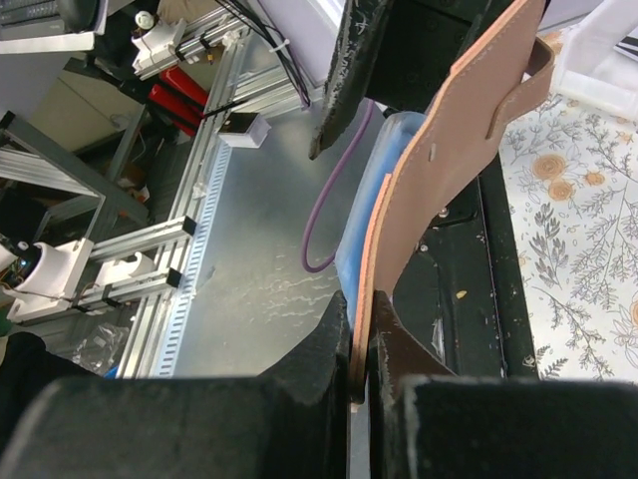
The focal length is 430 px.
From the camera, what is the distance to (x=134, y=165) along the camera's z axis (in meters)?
2.718

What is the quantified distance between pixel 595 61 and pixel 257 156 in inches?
22.57

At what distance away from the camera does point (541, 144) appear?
20.86 inches

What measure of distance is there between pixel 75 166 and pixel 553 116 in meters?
2.280

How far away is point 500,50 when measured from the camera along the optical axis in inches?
5.69

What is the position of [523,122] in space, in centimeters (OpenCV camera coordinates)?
(27.9, -16.0, 56.2)

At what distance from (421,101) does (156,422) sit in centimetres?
21.0

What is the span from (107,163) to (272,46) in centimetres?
224.7

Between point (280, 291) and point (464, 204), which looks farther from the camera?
point (280, 291)

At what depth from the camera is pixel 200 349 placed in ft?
2.120

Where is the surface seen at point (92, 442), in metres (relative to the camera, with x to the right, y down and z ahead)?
(-0.016, 0.015, 0.033)

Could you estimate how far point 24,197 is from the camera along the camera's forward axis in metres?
2.617

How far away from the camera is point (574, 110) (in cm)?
53.1

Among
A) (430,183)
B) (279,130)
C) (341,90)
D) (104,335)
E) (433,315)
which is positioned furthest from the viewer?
(104,335)

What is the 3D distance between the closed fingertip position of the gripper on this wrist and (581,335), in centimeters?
35.5

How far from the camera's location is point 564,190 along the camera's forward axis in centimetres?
48.2

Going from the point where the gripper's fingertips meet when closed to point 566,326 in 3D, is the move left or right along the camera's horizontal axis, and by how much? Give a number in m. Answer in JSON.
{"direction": "right", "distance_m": 0.234}

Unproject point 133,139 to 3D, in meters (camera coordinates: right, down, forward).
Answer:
(-1.077, -0.585, 2.639)

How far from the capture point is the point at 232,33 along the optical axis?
1.168 metres

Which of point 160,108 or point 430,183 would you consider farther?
point 160,108

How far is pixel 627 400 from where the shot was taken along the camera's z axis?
3.0cm

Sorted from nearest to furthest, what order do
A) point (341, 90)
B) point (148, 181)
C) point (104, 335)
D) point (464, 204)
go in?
point (341, 90)
point (464, 204)
point (104, 335)
point (148, 181)

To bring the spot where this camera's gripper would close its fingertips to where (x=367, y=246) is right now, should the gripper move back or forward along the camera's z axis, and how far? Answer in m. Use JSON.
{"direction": "back", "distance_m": 0.041}

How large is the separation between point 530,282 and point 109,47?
1.405m

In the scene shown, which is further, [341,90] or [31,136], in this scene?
[31,136]

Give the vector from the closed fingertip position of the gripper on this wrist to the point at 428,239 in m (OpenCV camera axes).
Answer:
(0.125, -0.019, 0.390)

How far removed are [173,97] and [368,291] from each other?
7.445ft
